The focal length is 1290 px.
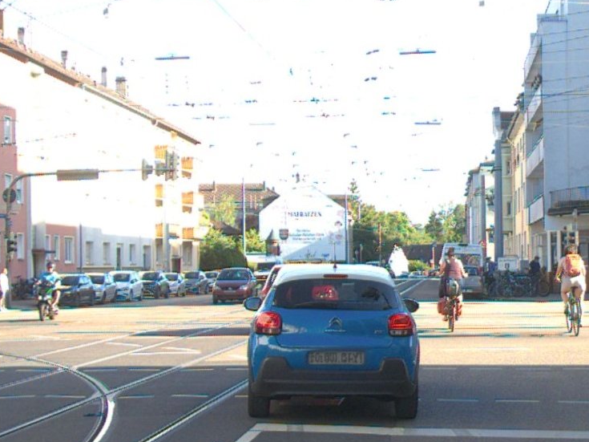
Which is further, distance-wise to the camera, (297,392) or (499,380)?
(499,380)

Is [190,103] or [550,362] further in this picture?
[190,103]

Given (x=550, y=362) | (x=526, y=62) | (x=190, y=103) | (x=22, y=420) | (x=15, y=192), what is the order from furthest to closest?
(x=526, y=62), (x=15, y=192), (x=190, y=103), (x=550, y=362), (x=22, y=420)

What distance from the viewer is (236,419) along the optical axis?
12991 millimetres

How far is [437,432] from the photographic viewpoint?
470 inches

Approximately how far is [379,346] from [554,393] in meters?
3.79

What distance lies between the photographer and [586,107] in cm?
6333

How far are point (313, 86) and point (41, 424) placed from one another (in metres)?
20.1

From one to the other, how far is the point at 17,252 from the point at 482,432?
4663cm

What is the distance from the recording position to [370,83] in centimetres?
3028

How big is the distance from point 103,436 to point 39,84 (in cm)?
6217

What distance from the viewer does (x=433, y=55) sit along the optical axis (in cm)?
5745

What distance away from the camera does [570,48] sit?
63466mm

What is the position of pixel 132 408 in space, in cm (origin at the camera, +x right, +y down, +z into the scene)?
(-171, 191, 1416)

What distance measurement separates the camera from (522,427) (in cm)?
1253

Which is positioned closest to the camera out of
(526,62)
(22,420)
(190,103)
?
(22,420)

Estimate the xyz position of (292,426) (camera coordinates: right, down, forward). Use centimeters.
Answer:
(-2, 185, 1234)

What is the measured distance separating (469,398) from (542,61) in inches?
2010

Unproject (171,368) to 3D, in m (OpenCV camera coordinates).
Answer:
(-1.83, 2.12, 19.98)

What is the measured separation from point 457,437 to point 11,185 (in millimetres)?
58494

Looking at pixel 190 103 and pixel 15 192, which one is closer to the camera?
pixel 190 103

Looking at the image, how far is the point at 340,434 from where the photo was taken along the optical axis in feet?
38.6

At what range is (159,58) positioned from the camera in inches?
2413
